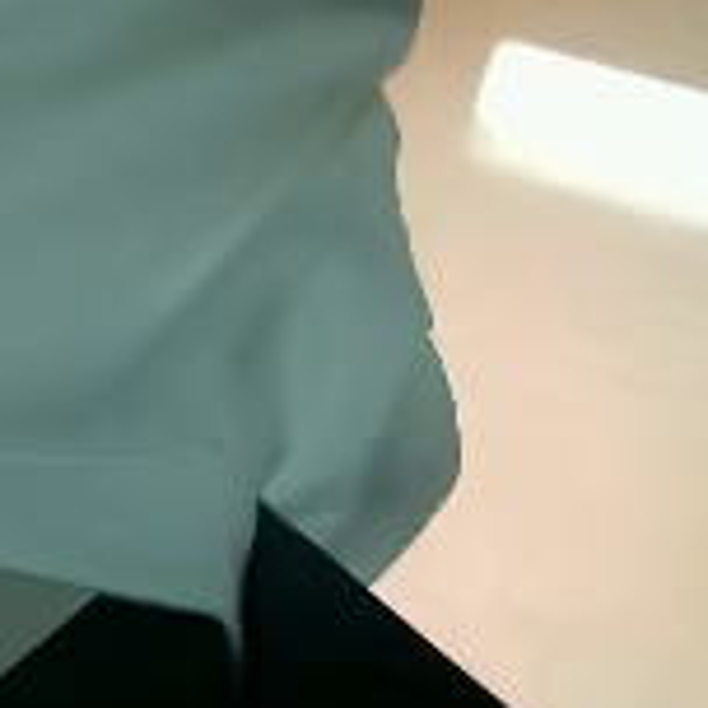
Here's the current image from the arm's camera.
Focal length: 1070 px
Tell me how far into the scene the spot at column 519, row 305 sits, measured from the camera. Reply in plain English.
Answer: Judging by eye, the spot at column 519, row 305 is 0.393m from the camera.
please estimate depth for the spot at column 645, row 379
Reply in plain English.
Answer: The spot at column 645, row 379 lies at roughly 0.389m from the camera.
From this vantage point, how far off is the spot at column 598, row 374? Reply in plain English.
Answer: The camera is separated from the spot at column 598, row 374 by 0.390m.
Compute the depth of the spot at column 533, row 235 in camera coordinates. Reply in plain English.
Answer: The depth of the spot at column 533, row 235 is 0.394m.
